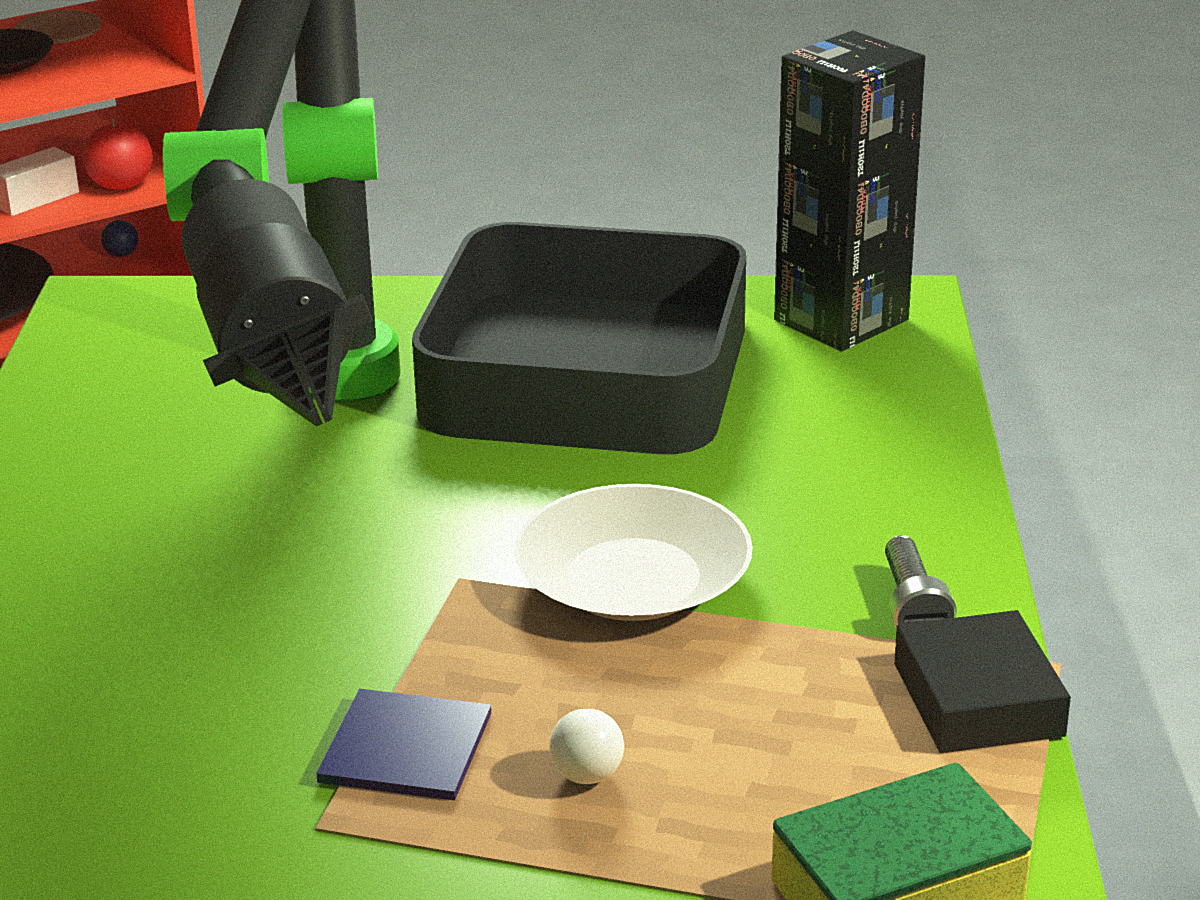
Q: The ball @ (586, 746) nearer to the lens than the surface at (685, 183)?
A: yes
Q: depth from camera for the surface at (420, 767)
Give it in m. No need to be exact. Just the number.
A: 1.2
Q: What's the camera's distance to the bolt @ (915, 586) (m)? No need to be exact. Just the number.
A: 1.3
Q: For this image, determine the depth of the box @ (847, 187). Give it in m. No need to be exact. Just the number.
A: 1.6
